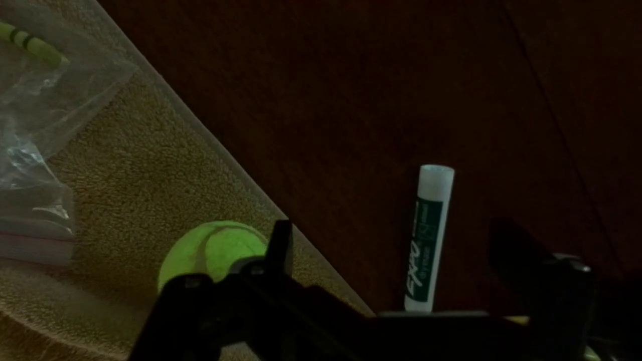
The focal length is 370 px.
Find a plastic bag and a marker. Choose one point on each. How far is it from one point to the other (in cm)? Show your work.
Plastic bag: at (56, 89), depth ≈ 19.0 cm
Marker: at (435, 174), depth ≈ 20.3 cm
Offset across the image ≈ 20.4 cm
Depth offset = 20.3 - 19.0 = 1.3 cm
Straight-line distance = √(offset across the image² + depth offset²) = √(20.4² + 1.3²) = 20.4 cm
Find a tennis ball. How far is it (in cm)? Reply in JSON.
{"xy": [223, 241], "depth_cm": 18.3}
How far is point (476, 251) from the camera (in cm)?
23.3
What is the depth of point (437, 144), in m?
0.211
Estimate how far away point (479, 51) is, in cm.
19.5
